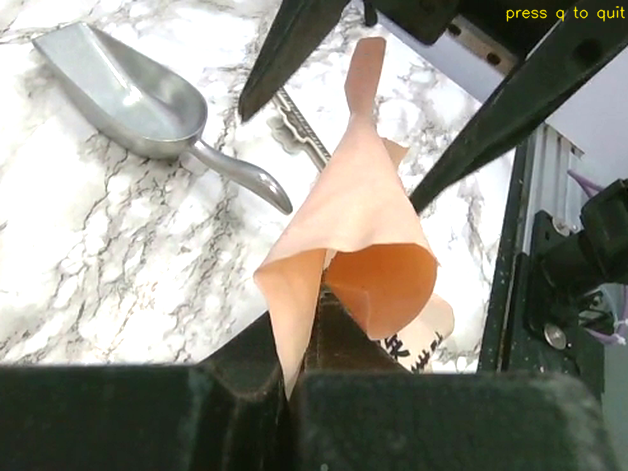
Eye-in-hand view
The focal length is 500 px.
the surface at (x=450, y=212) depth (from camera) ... 55.9 centimeters
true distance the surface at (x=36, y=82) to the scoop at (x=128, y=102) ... 6.8 centimeters
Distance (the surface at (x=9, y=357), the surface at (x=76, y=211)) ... 10.9 centimeters
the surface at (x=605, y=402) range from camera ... 51.1 centimeters
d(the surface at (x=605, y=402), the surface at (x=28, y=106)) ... 60.4 centimeters
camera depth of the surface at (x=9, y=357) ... 29.6 centimeters
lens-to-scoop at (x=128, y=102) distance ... 42.4 centimeters
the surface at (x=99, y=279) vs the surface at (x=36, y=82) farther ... the surface at (x=36, y=82)
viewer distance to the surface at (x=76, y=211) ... 36.0 centimeters
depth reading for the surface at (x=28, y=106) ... 38.3 centimeters
